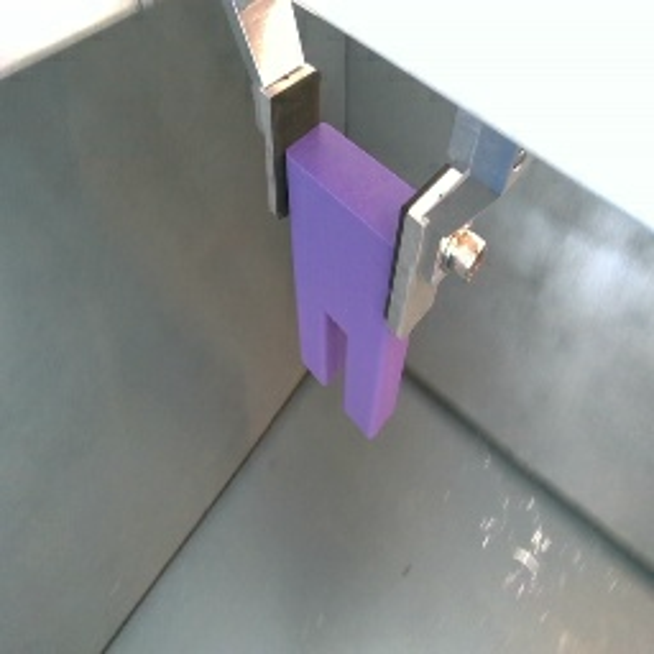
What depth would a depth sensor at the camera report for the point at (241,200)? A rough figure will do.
27 cm
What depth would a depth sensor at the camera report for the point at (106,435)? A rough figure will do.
22 cm
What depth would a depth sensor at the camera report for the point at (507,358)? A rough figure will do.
28 cm
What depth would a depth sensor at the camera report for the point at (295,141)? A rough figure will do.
15 cm
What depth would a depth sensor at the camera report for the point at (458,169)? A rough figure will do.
10 cm
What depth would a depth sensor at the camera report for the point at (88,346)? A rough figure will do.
22 cm
